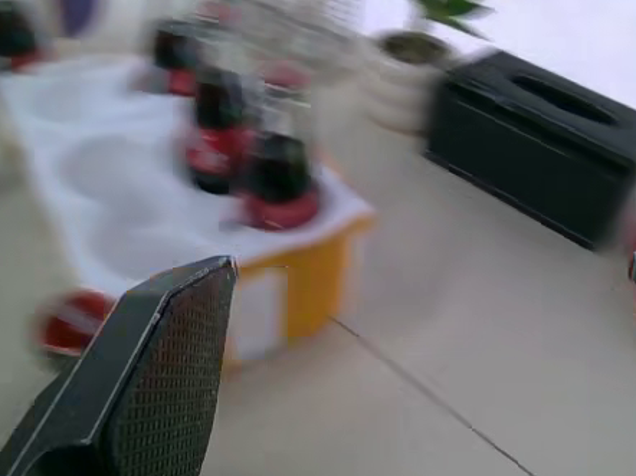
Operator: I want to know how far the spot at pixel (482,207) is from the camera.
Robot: 550 millimetres
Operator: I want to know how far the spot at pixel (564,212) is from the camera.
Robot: 519 millimetres
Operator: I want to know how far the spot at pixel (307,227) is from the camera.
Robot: 340 millimetres
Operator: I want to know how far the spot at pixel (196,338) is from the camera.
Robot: 85 millimetres
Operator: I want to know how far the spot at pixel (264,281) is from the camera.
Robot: 339 millimetres
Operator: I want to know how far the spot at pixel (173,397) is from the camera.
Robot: 74 millimetres
